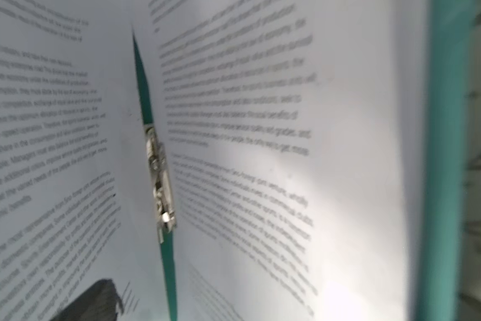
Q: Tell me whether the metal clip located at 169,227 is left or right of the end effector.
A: left
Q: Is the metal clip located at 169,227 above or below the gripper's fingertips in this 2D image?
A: above
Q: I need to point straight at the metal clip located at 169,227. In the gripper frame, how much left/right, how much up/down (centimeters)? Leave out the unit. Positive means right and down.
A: -7, 9
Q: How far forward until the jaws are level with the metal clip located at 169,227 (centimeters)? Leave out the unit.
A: 12
